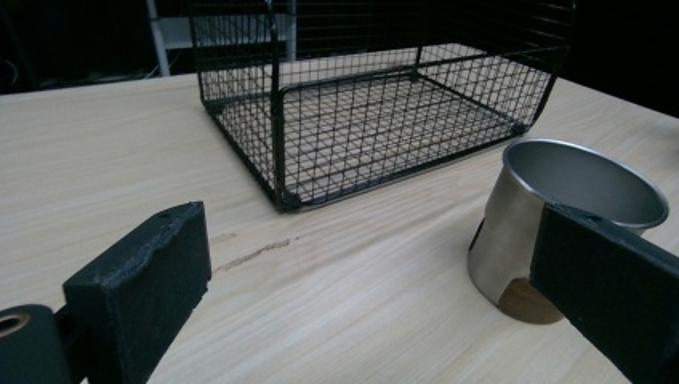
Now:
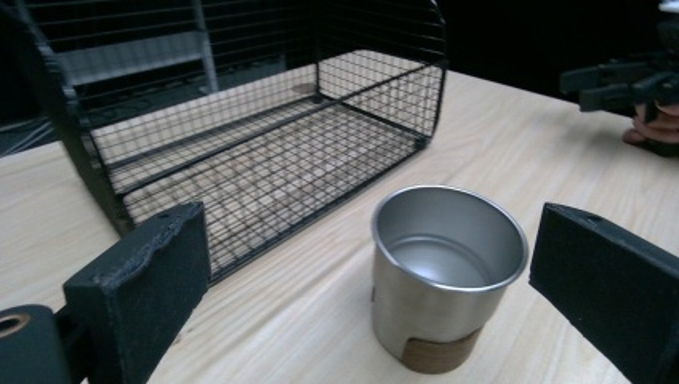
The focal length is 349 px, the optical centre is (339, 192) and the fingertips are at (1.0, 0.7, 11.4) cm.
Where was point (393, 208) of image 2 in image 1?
[521, 154]
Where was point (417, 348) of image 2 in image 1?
[521, 288]
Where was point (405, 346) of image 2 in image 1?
[508, 286]
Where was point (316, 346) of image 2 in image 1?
[413, 275]
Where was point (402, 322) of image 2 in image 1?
[513, 259]
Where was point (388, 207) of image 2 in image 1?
[516, 152]
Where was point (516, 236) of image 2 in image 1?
[651, 196]
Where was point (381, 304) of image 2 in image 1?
[492, 242]
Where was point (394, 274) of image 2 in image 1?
[524, 203]
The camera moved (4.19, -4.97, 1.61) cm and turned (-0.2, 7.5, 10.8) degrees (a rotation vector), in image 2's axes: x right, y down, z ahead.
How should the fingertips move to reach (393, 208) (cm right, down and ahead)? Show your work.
In image 1: (521, 154)
Lens distortion: small
Corrected for the turn = (521, 154) rotated by (0.2, -7.5, -10.8) degrees = (457, 127)
Disparity in y = 127 - 208 = -81 px
Pixels from centre = 127 - 192 = -65 px
Depth = (focal length * move down - pixels from centre * move ahead) / disparity = (349 * (-4.97) - (-65) * 1.61) / (-81) = (-1734.53 - (-104.65)) / (-81) = -1629.88 / (-81) = 20.1 cm
Right of the camera = (x - centre x) * depth / focal length = (393 - 339) * 20.1 / 349 = 3.1 cm
Down from the camera = (y - centre y) * depth / focal length = (208 - 192) * 20.1 / 349 = 0.9 cm
From the fingertips = (right, down, depth) - fingertips = (3.1, 0.9, 20.1) - (1.0, 0.7, 11.4) = (2.1, 0.2, 8.7) cm
Between the fingers? no
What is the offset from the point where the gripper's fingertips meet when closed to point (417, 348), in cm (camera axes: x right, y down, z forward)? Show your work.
In image 1: (521, 288)
Lens distortion: small
Corrected for the turn = (521, 288) rotated by (0.2, -7.5, -10.8) degrees = (480, 252)
Disparity in y = 252 - 348 = -96 px
Pixels from centre = 252 - 192 = 60 px
Depth = (focal length * move down - pixels from centre * move ahead) / disparity = (349 * (-4.97) - 60 * 1.61) / (-96) = (-1734.53 - 96.6) / (-96) = -1831.13 / (-96) = 19.1 cm
Right of the camera = (x - centre x) * depth / focal length = (417 - 339) * 19.1 / 349 = 4.3 cm
Down from the camera = (y - centre y) * depth / focal length = (348 - 192) * 19.1 / 349 = 8.5 cm
From the fingertips = (right, down, depth) - fingertips = (4.3, 8.5, 19.1) - (1.0, 0.7, 11.4) = (3.3, 7.8, 7.7) cm
Between the fingers? no
